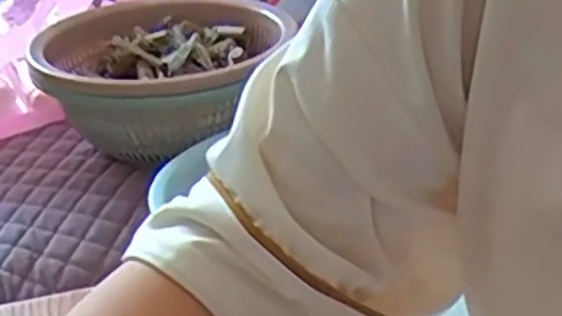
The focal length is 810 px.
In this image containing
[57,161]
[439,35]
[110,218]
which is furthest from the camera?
[57,161]

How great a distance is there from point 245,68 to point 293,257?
1.733 feet

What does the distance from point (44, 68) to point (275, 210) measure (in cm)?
55.8

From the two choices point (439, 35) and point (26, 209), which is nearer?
point (439, 35)

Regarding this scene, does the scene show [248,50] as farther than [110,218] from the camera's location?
Yes

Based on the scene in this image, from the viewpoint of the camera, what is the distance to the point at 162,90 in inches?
29.91

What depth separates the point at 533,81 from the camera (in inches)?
10.11

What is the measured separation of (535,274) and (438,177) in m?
0.045

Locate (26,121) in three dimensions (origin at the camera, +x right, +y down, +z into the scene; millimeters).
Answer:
(-292, -43, 912)

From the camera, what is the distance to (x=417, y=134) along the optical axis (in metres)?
0.275

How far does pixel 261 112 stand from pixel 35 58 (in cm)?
56.9

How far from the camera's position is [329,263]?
0.925ft

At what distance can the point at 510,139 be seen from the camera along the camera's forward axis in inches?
10.49

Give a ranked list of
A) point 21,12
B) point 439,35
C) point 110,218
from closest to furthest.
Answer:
point 439,35, point 110,218, point 21,12

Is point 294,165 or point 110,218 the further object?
point 110,218

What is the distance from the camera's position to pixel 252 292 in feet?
0.922

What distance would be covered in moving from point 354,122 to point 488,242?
2.49 inches

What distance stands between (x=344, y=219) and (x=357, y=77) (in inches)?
1.95

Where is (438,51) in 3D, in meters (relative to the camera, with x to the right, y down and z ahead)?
(0.051, -0.034, 0.266)

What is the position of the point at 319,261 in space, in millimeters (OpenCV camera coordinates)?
(13, 36, 280)

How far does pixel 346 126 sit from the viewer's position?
27.6 centimetres

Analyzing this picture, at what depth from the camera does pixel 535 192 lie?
265mm

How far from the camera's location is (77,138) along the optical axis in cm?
89.1
